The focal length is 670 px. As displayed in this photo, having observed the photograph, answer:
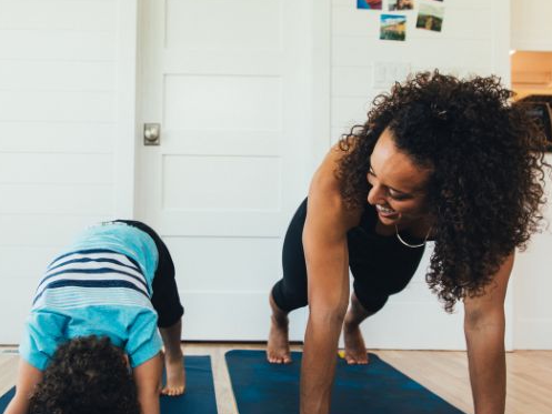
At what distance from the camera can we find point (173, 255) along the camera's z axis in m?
3.10

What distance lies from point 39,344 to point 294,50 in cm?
221

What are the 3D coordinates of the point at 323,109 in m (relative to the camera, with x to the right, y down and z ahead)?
(0.22, -0.45, 3.06)

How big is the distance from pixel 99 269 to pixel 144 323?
16 cm

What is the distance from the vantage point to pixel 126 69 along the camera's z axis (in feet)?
9.93

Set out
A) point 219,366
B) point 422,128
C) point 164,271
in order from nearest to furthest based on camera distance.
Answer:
1. point 422,128
2. point 164,271
3. point 219,366

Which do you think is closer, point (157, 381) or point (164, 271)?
point (157, 381)

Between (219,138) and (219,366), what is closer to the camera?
(219,366)

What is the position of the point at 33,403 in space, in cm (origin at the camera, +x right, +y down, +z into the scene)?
(-43, 35, 119)

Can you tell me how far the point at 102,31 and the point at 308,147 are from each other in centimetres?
107

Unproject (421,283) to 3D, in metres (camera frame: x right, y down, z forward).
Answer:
(0.66, 0.35, 3.05)

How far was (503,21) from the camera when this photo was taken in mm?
3090

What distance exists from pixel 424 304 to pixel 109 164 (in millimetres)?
1565

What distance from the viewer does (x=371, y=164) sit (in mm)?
1298

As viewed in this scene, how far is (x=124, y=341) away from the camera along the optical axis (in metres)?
1.31

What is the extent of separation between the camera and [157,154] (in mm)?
3125

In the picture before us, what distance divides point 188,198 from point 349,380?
4.11 feet

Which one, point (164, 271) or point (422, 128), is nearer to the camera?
point (422, 128)

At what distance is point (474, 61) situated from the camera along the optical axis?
3.10 m

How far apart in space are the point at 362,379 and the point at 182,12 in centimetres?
187

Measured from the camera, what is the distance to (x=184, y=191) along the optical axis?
3.13m

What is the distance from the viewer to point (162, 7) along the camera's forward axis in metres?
3.13

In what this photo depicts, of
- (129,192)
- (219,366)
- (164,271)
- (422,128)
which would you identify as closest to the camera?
(422,128)
